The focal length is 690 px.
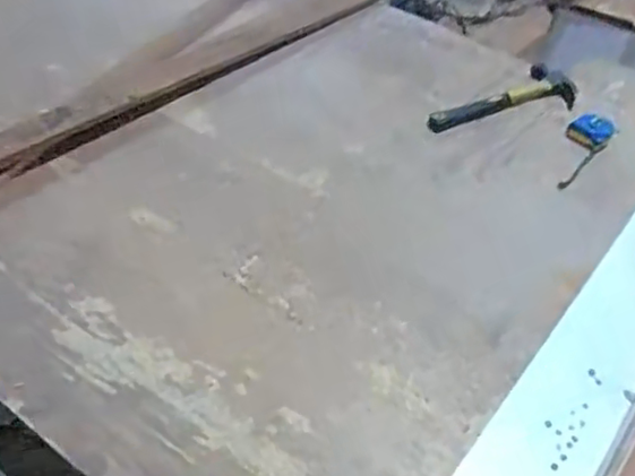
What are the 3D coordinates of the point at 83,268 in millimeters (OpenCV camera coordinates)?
(-325, 43, 942)

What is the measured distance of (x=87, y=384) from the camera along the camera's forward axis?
812mm

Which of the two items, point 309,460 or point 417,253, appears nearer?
point 309,460

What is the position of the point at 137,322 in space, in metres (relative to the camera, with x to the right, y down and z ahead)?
(-0.235, 0.111, 0.886)

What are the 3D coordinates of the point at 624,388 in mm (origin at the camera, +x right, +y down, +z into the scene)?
(382, 191, 884)

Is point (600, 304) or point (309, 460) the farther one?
point (600, 304)

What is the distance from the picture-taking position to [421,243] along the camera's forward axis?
1.109 m

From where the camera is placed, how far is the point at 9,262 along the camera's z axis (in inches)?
37.13

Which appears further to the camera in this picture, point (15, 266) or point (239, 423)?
point (15, 266)

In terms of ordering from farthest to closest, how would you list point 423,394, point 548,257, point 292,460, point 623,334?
point 548,257 > point 623,334 > point 423,394 > point 292,460

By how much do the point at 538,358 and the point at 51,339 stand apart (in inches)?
24.71

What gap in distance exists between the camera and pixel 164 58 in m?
1.373

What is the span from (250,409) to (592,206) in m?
0.690

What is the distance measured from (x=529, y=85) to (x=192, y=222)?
2.430 ft

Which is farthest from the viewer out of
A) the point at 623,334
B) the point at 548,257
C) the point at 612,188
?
the point at 612,188

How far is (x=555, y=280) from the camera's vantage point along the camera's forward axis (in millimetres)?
1042

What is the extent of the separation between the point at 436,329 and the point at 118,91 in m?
0.788

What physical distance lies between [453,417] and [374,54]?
2.699 ft

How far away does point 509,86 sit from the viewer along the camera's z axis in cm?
140.3

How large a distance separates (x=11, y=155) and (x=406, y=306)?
65.4cm

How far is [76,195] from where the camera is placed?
106.7 centimetres

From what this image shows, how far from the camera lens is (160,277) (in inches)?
37.50

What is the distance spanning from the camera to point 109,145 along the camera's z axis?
1171 mm
